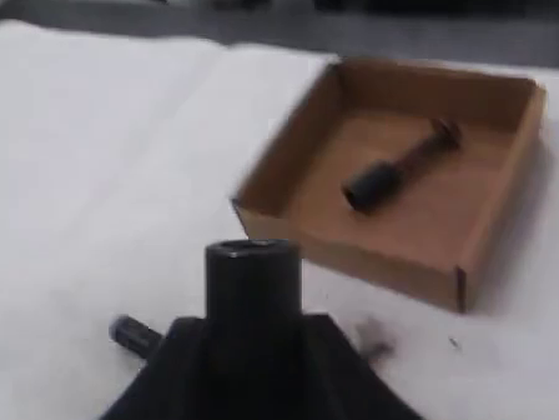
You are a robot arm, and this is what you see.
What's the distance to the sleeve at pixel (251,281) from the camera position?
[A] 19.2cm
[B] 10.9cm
B
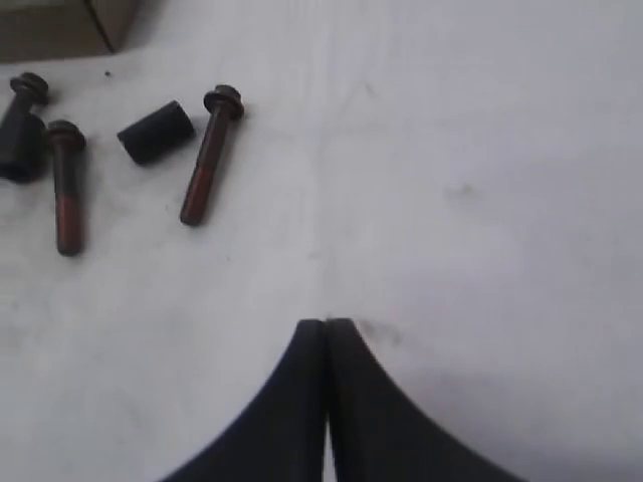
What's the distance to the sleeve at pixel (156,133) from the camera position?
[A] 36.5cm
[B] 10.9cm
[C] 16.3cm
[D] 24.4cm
D
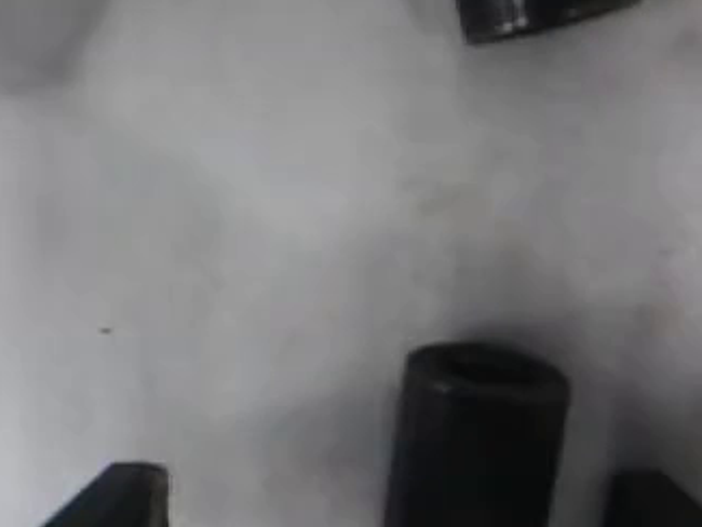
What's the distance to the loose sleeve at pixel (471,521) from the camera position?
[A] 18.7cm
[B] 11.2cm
B
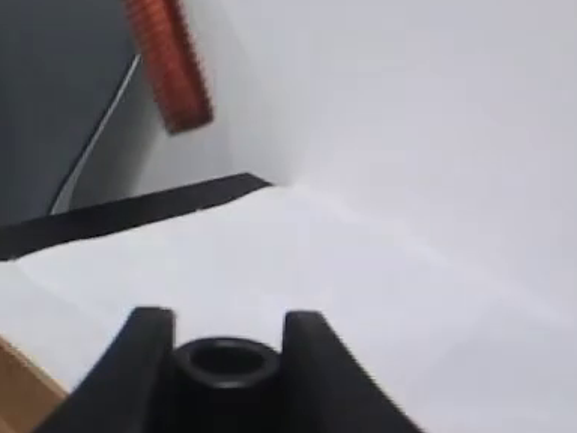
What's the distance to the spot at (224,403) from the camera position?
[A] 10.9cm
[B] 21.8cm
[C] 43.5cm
A
